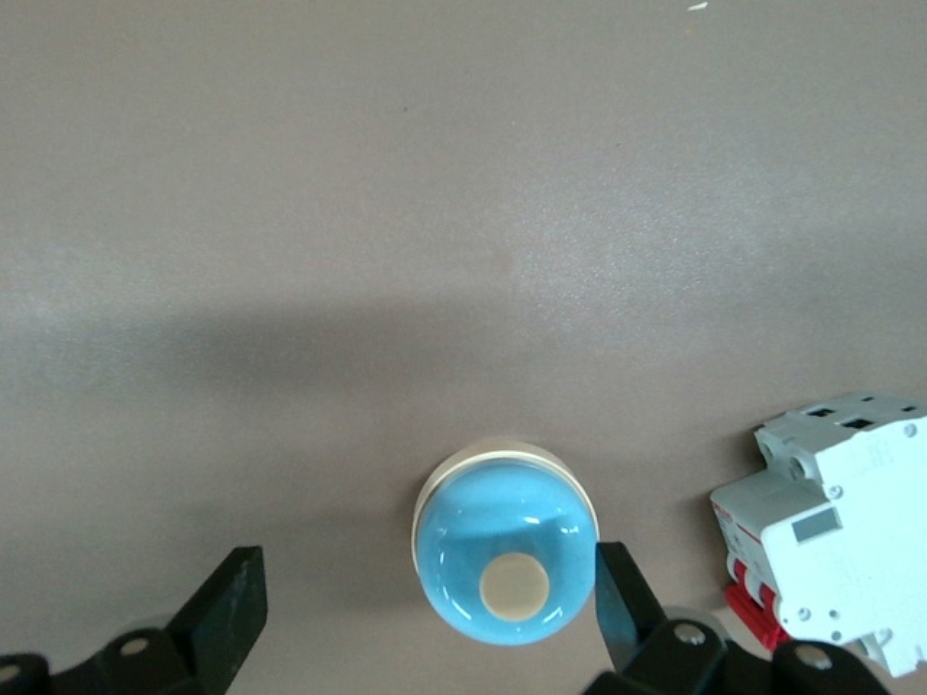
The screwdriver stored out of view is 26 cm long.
1. Tell me whether the white circuit breaker at (827, 536) is above or below the gripper axis in the wrist view, and how far.
0.4 centimeters up
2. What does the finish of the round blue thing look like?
Smooth and glossy
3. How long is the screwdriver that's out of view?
26 cm
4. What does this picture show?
It shows a black gripper near a round blue object with a pale rim, with a white and red circuit breaker beside it on a plain grey-beige surface.
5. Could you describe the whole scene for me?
A round, glossy blue object with a pale rim and a cream-coloured circle on it sits on a plain grey-beige surface, between two black gripper fingers at the bottom of the view. To the right is a white circuit breaker with red switch parts. The rest of the surface is mostly empty, with soft shadows and a faint sheen.
6. In the left-right direction, how far is the white circuit breaker at (827, 536) from the fingers?
11.8 centimeters to the right
